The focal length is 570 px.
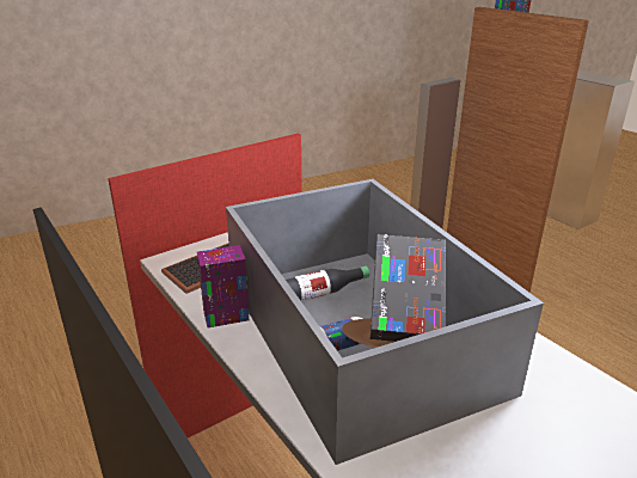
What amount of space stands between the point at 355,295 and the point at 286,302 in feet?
1.268

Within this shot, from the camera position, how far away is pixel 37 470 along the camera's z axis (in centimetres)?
198.4

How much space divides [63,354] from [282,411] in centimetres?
180.7

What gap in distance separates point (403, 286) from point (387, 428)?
26.6cm

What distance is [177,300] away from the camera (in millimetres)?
1382

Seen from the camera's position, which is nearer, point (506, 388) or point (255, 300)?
point (506, 388)

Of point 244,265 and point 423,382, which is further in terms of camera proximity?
point 244,265

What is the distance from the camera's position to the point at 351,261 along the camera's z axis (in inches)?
60.69

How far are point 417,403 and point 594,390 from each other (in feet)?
1.296

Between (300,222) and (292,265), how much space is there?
0.409ft

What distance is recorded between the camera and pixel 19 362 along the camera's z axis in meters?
2.462

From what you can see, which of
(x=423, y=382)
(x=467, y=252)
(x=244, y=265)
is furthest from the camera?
(x=244, y=265)

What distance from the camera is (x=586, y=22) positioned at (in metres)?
2.121

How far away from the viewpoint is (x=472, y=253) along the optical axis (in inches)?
45.48

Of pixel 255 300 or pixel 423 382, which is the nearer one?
pixel 423 382

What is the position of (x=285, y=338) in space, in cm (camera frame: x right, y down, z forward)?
(-6.5, 19.4, 110.1)

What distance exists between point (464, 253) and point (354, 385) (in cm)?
41.1

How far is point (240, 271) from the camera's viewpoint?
48.99 inches

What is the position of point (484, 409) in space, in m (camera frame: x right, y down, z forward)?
(0.311, 0.320, 1.086)

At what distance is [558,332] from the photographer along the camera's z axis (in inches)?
105.56

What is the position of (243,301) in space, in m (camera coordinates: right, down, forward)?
(-0.172, 0.143, 1.284)

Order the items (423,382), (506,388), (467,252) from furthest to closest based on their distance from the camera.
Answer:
(467,252), (506,388), (423,382)

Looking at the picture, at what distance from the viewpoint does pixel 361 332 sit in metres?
1.163
